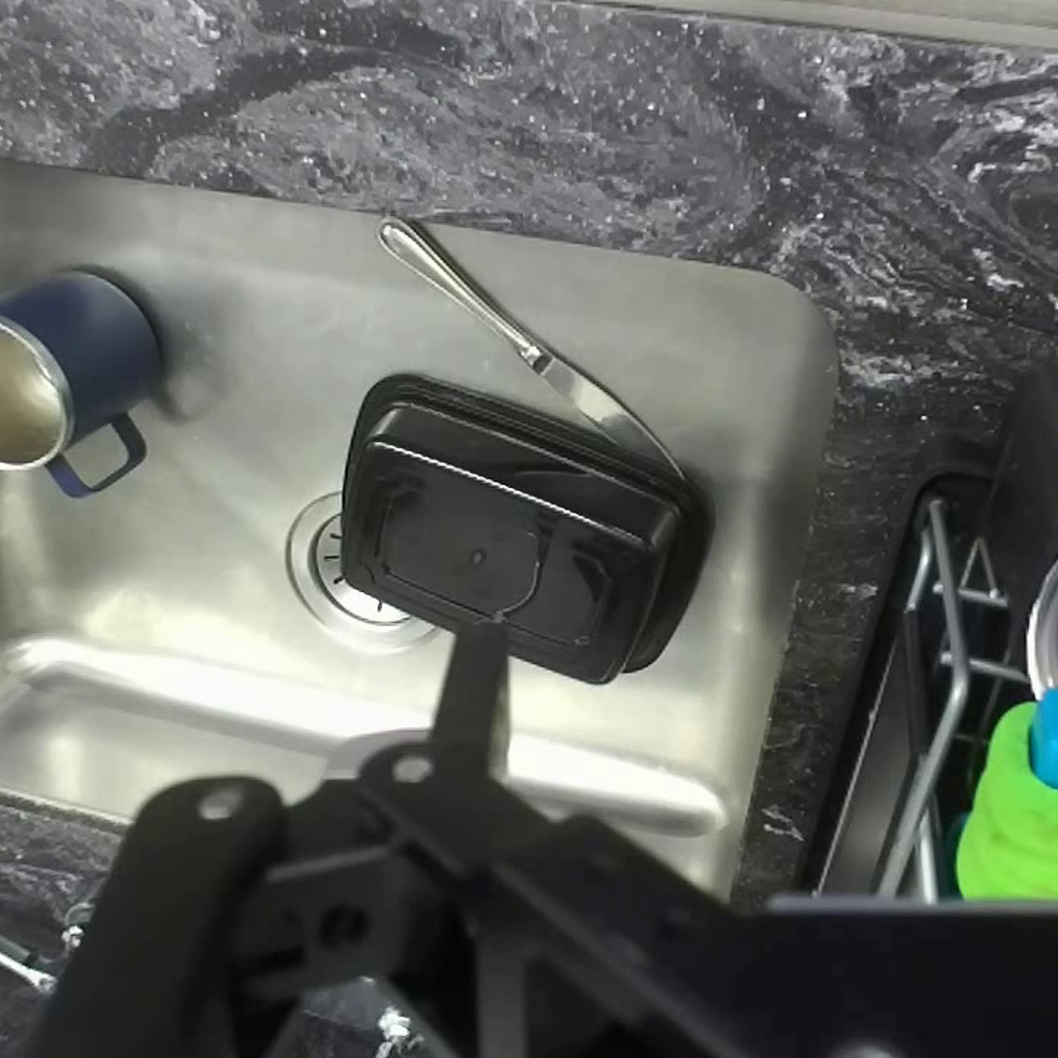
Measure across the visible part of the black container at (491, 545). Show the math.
Physical size ~ 21.9 cm
Edges: (347, 462), (688, 596)
Size in the image = sqrt((688 - 347)**2 + (596 - 462)**2) = 366 px
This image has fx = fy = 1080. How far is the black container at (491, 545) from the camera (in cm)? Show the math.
Depth = focal length * physical size / size in the image = 1080 * 21.9 / 366 = 64.6 cm
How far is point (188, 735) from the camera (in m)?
0.76
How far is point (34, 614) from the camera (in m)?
0.78
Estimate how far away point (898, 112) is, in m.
0.39
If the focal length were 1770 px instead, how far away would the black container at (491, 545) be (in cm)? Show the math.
Depth = focal length * physical size / size in the image = 1770 * 21.9 / 366 = 105.9 cm
